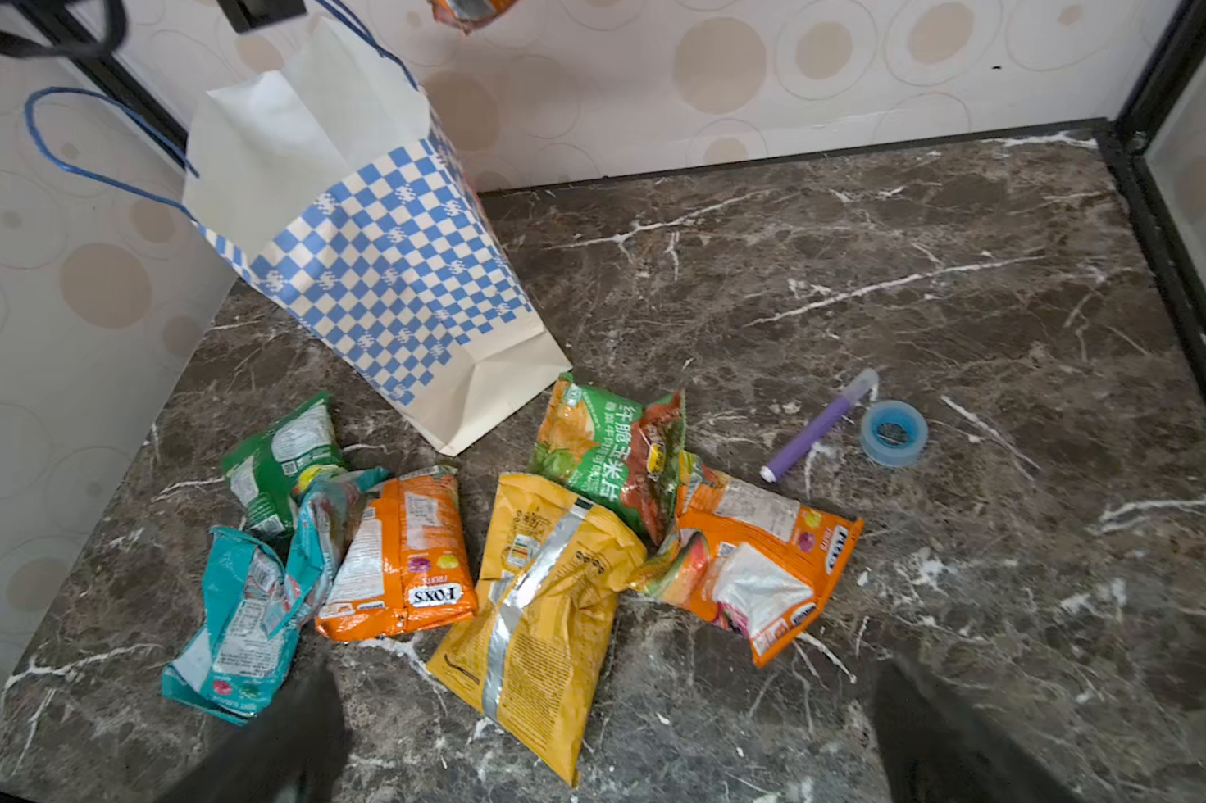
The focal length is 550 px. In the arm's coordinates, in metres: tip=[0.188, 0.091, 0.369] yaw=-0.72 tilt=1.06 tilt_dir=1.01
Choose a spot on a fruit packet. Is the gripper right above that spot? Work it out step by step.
Fruit packet: pixel (607, 450)
Where the gripper would land: (750, 745)
Error right in the picture ≈ -0.095 m
Error up in the picture ≈ 0.204 m
Picture right, in the arm's axes = (cos(yaw), sin(yaw)) = (cos(-0.72), sin(-0.72)) = (0.752, -0.659)
Picture up, in the arm's axes = (-sin(yaw), cos(yaw)) = (0.659, 0.752)
Move = error right × picture right + error up × picture up = -0.095 × (0.752, -0.659) + 0.204 × (0.659, 0.752) = (0.063, 0.216) m
New position = tip + move = (0.188, 0.091) + (0.063, 0.216) = (0.251, 0.307) m
Length of the move = √(0.063² + 0.216²) = 0.225 m
Lined up (within 0.02 m)? 0.225 ≥ 0.02, so no
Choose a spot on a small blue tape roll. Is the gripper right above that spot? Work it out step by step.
Small blue tape roll: pixel (890, 412)
Where the gripper would land: (750, 745)
Error right in the picture ≈ 0.144 m
Error up in the picture ≈ 0.224 m
Picture right, in the arm's axes = (cos(yaw), sin(yaw)) = (cos(-0.72), sin(-0.72)) = (0.752, -0.659)
Picture up, in the arm's axes = (-sin(yaw), cos(yaw)) = (0.659, 0.752)
Move = error right × picture right + error up × picture up = 0.144 × (0.752, -0.659) + 0.224 × (0.659, 0.752) = (0.256, 0.074) m
New position = tip + move = (0.188, 0.091) + (0.256, 0.074) = (0.444, 0.165) m
Length of the move = √(0.256² + 0.074²) = 0.266 m
Lined up (within 0.02 m)? 0.266 ≥ 0.02, so no
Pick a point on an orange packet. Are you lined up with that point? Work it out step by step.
Orange packet: pixel (404, 582)
Where the gripper would land: (750, 745)
Error right in the picture ≈ -0.268 m
Error up in the picture ≈ 0.105 m
Picture right, in the arm's axes = (cos(yaw), sin(yaw)) = (cos(-0.72), sin(-0.72)) = (0.752, -0.659)
Picture up, in the arm's axes = (-sin(yaw), cos(yaw)) = (0.659, 0.752)
Move = error right × picture right + error up × picture up = -0.268 × (0.752, -0.659) + 0.105 × (0.659, 0.752) = (-0.132, 0.256) m
New position = tip + move = (0.188, 0.091) + (-0.132, 0.256) = (0.056, 0.347) m
Length of the move = √((-0.132)² + 0.256²) = 0.288 m
Lined up (within 0.02 m)? 0.288 ≥ 0.02, so no
